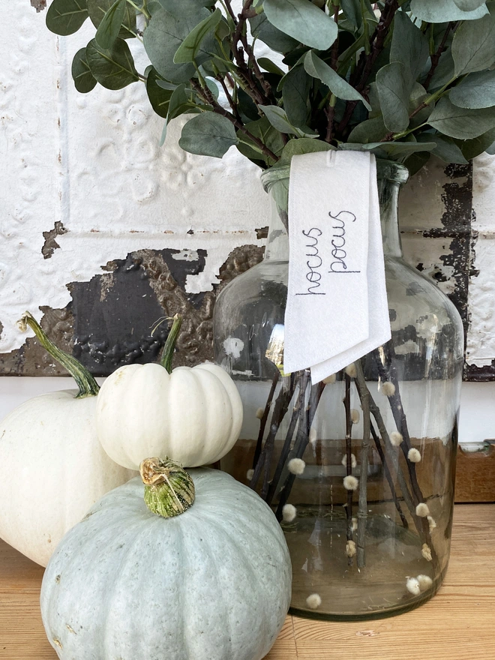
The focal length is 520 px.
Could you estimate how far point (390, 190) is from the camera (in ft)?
1.97

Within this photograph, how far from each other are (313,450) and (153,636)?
0.25 m

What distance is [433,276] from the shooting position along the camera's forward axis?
82 centimetres

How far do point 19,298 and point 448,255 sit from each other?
680mm

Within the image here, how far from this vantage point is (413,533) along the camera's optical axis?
0.58 m

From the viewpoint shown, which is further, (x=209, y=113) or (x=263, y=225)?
(x=263, y=225)

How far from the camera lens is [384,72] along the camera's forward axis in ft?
1.49

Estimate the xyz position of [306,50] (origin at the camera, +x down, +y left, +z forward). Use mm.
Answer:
(-287, -60, 533)

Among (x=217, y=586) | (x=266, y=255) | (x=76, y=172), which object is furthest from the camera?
(x=76, y=172)

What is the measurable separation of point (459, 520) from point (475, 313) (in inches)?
12.7

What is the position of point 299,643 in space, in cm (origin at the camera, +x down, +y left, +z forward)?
(30, -5, 50)

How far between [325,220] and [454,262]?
1.26ft

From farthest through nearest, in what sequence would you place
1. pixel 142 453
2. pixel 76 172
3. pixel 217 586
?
1. pixel 76 172
2. pixel 142 453
3. pixel 217 586

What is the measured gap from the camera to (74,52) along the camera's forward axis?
2.59 ft

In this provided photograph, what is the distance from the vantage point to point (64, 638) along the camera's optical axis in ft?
1.33

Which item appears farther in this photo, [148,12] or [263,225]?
[263,225]

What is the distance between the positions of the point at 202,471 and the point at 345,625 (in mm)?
210

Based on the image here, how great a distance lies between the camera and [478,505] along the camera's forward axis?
843 mm

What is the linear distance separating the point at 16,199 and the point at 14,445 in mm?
412

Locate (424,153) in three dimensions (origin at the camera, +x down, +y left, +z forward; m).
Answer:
(-0.24, -0.24, 0.70)

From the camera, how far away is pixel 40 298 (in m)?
0.82

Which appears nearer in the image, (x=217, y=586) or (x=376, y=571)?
(x=217, y=586)

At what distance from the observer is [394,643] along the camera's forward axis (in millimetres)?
492
